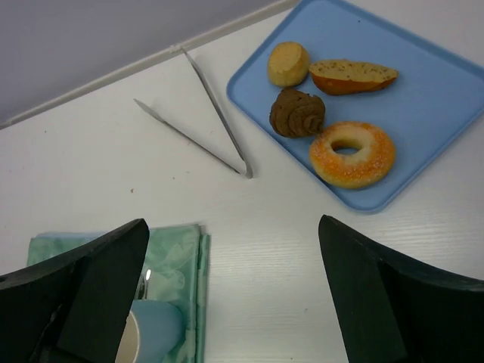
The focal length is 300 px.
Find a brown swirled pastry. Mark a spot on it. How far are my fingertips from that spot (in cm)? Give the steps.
Where the fingertips would meet: at (233, 222), depth ≈ 14.9 cm
Brown swirled pastry: at (296, 113), depth ≈ 35.5 cm
Ahead = object depth − fingertip depth = 35.5 − 14.9 = 20.6 cm
Right of the fingertips ≈ 6.8 cm
Down from the fingertips ≈ -10.2 cm
Straight-line distance = √(ahead² + right² + down²) = √(20.6² + 6.8² + (-10.2)²) = 24.0 cm
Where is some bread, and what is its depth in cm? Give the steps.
Position in the image: (353, 76)
Opposite edges: (311, 77), (397, 77)
Apparent span = 397 − 311 = 86 px
True span ≈ 10.3 cm
Distance = focal length × true span / apparent span = 300 × 10.3 / 86 = 35.9 cm
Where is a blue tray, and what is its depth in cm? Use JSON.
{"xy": [431, 91], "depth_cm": 35.8}
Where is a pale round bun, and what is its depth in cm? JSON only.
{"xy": [287, 63], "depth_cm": 40.9}
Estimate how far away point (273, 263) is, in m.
0.384
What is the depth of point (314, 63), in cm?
39.0
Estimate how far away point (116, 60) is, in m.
0.630
